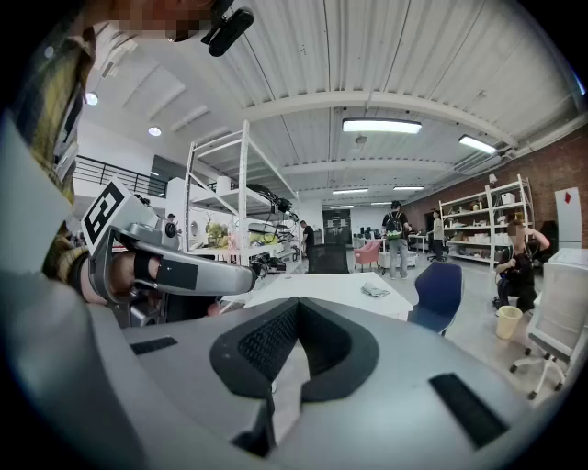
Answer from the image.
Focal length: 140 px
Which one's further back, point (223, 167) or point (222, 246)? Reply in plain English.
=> Comparing point (222, 246) and point (223, 167), the more distant object is point (223, 167).
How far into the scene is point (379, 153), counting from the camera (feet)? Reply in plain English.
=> The camera is separated from point (379, 153) by 9.2 ft.
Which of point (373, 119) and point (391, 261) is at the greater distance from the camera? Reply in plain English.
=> Measured from the camera, the farther of point (373, 119) and point (391, 261) is point (391, 261).
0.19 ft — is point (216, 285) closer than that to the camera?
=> nope
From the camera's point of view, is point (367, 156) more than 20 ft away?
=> nope
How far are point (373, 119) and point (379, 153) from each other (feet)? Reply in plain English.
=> distance from point (373, 119) to point (379, 153) is roughly 5.7 ft
